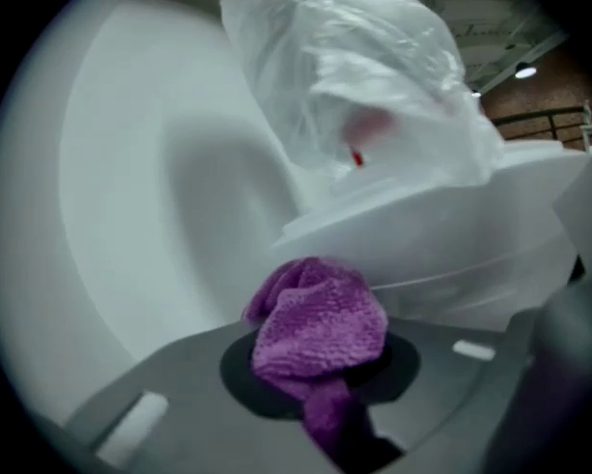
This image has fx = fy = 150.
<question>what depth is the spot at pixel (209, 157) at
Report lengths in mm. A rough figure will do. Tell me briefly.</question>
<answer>Looks like 213 mm.</answer>
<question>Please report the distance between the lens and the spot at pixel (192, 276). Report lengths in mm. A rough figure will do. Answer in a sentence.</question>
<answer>It's about 175 mm away.</answer>
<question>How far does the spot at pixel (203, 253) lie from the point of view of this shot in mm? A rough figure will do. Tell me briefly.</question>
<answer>Depth: 192 mm.</answer>
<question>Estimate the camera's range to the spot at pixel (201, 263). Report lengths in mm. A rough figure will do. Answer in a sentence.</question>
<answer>It's 188 mm away.</answer>
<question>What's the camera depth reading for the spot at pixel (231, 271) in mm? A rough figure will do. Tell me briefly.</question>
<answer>214 mm or so.</answer>
